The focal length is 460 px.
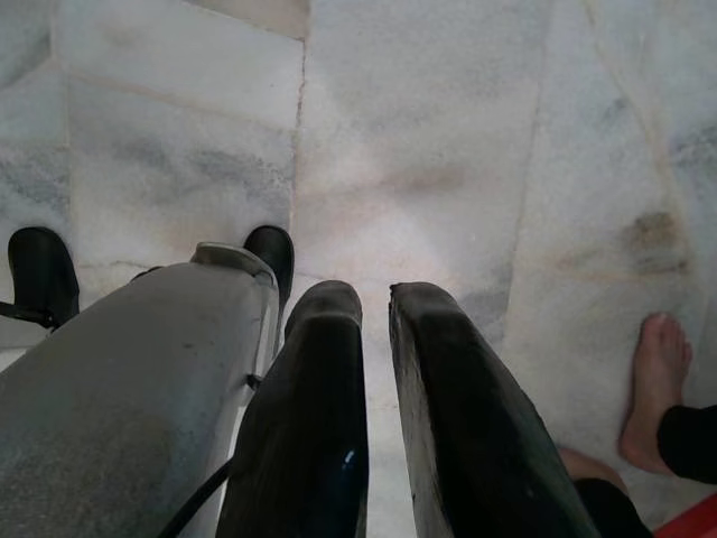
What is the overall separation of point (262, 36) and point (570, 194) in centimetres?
48.1

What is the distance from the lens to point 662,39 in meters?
0.635

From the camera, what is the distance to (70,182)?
586 mm

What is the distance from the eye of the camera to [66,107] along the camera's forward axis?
1.880 ft

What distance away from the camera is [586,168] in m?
0.653

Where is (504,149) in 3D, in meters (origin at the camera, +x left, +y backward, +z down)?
(-0.211, -0.636, -0.162)

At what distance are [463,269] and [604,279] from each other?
224 mm

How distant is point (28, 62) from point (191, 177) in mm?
236

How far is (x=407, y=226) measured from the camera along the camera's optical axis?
0.638m

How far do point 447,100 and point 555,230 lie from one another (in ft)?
0.809

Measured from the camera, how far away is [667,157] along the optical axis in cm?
66.3

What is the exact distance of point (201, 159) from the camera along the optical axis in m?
0.596

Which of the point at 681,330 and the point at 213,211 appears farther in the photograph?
the point at 681,330

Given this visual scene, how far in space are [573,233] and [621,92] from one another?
21.1cm

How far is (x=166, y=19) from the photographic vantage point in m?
0.567

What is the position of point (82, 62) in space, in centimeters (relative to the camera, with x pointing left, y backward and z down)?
(34.4, -56.7, -25.5)

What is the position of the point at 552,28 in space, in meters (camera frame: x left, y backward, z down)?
(-0.272, -0.616, -0.325)

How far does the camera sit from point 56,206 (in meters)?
0.589

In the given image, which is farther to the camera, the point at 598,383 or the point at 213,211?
the point at 598,383

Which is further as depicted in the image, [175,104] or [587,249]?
[587,249]

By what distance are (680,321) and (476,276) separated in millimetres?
344
